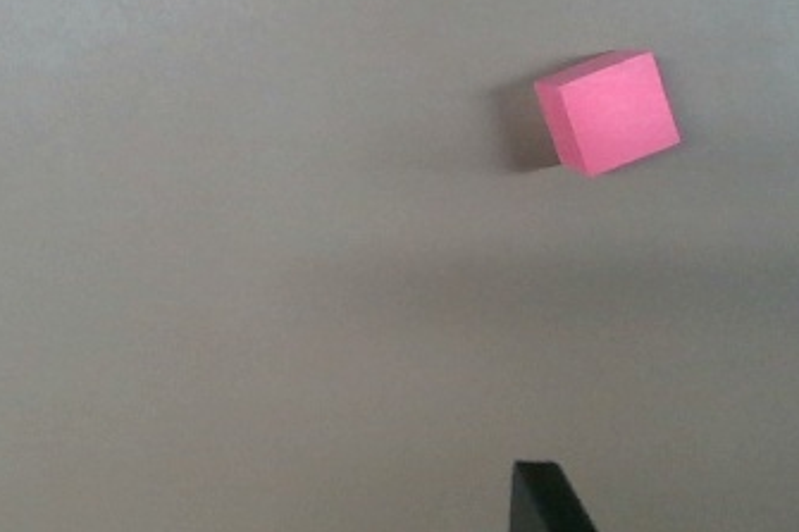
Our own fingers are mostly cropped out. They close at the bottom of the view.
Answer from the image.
Measured against the claw, the pink foam cube lies right.
To line up on the pink foam cube, the camera view shows the gripper should go up.
